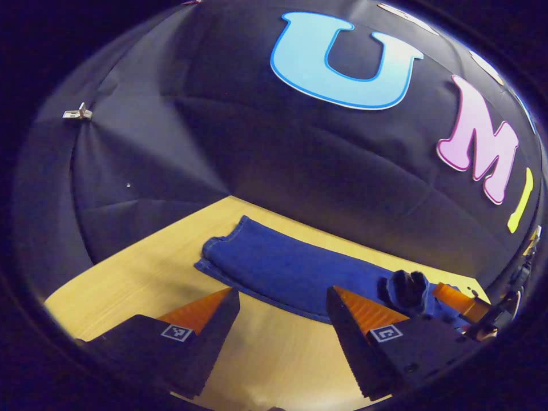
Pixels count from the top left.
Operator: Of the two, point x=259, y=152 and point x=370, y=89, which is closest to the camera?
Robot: Point x=370, y=89 is closer to the camera.
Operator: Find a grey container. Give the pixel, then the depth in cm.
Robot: I don't see any grey container in this image.
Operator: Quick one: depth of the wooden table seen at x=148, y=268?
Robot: Looks like 20.9 cm.
